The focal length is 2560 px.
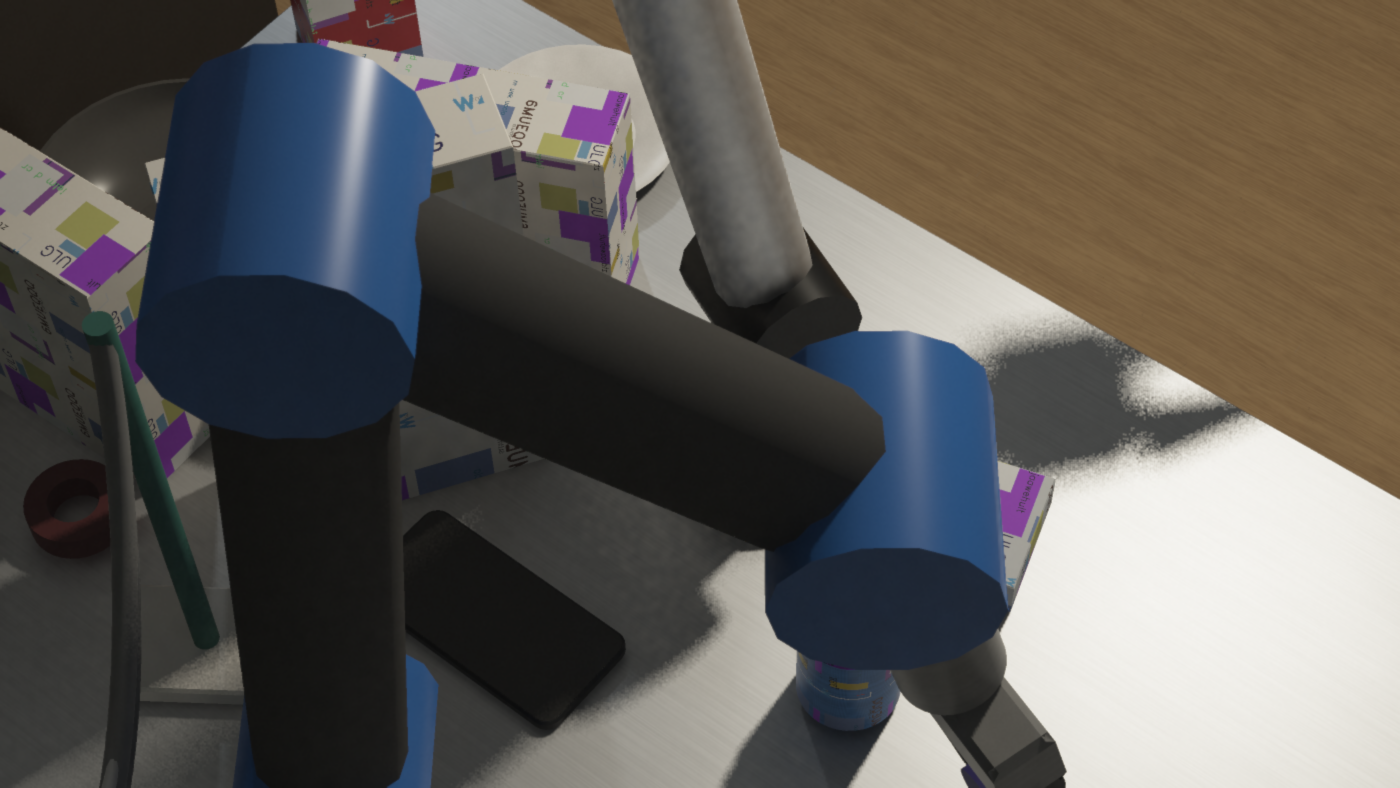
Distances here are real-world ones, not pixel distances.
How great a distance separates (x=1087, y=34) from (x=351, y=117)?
180.2cm

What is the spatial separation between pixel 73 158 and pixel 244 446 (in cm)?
76.0

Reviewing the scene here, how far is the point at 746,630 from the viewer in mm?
1513

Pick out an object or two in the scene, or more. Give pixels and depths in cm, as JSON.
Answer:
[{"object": "phone", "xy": [502, 622], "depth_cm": 150.9}]

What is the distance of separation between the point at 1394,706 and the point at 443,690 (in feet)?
1.804

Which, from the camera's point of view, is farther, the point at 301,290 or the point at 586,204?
the point at 586,204

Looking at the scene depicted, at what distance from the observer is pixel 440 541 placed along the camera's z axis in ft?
5.063

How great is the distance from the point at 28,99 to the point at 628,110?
22.37 inches

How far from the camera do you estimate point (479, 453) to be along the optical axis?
1558 mm

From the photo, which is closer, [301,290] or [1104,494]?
[301,290]

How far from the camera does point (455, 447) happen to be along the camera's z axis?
1545 millimetres

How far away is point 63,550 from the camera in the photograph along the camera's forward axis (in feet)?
5.063

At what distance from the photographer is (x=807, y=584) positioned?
1037 mm

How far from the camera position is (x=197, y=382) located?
3.029ft

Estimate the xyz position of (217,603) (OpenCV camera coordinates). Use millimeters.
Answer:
(-285, 124, 1513)

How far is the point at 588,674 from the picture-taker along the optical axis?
1.488 meters

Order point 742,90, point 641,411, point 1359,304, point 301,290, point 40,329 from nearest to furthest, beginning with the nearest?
1. point 301,290
2. point 641,411
3. point 742,90
4. point 40,329
5. point 1359,304

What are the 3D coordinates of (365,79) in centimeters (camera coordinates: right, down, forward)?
(-12.2, -11.5, 93.5)
